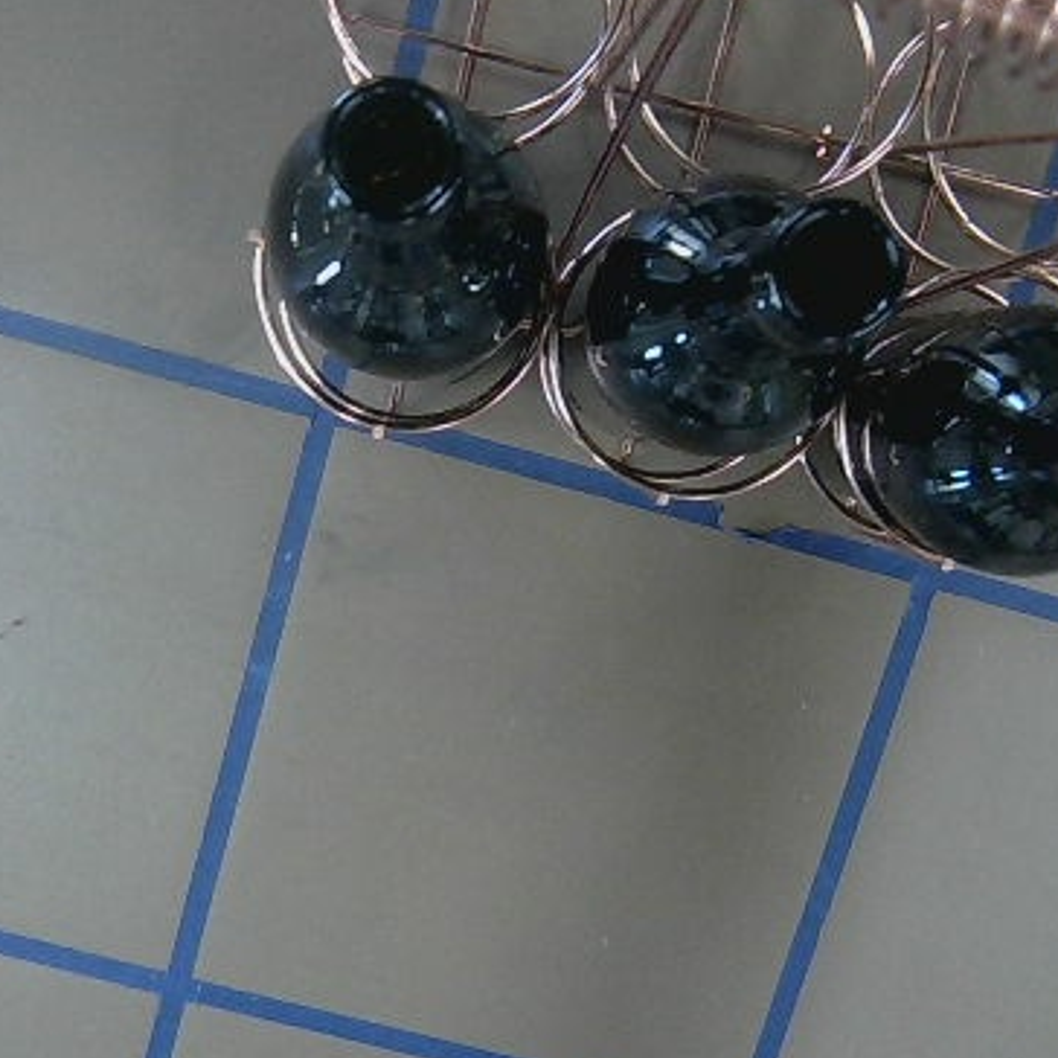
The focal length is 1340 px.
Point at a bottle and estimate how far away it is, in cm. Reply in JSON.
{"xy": [405, 216], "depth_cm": 24.4}
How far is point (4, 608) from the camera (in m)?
0.512
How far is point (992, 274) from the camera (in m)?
0.430
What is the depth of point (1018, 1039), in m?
0.551
